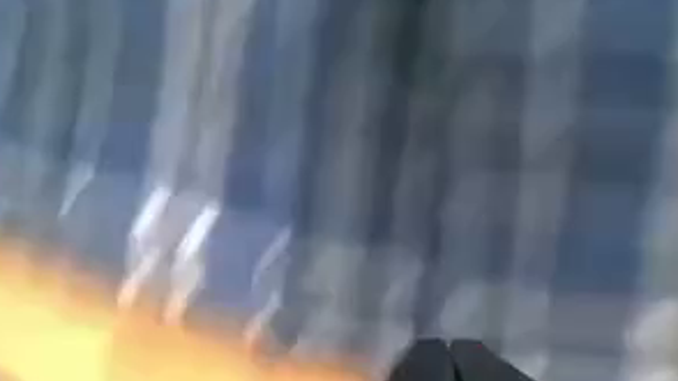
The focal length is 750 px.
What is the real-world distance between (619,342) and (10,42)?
0.204 meters

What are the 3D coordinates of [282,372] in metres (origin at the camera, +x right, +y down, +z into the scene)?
(-0.017, 0.055, 0.223)

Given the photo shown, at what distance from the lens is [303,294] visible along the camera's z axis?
216 millimetres

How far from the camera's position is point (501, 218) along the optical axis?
0.190m

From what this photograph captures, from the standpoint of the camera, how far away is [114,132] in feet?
0.770

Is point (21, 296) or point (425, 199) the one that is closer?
point (425, 199)

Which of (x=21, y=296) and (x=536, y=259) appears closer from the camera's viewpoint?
(x=536, y=259)

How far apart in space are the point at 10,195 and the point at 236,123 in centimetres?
9.5

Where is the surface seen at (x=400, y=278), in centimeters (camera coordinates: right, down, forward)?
(1.7, 2.4, 20.4)

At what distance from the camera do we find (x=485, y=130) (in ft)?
0.615

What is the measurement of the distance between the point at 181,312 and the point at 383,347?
0.225 ft

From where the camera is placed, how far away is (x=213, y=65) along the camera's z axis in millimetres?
215

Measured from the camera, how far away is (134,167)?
233 mm

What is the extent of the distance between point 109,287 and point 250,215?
0.202 feet

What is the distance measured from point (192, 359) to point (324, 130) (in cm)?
8.8

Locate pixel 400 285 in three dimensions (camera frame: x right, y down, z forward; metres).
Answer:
(0.017, 0.026, 0.204)

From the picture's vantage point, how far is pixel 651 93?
0.554 feet

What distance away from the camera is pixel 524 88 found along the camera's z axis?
0.180 meters

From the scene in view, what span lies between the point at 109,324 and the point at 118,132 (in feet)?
0.211

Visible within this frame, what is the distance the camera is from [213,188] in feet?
0.731

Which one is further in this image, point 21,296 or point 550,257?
point 21,296
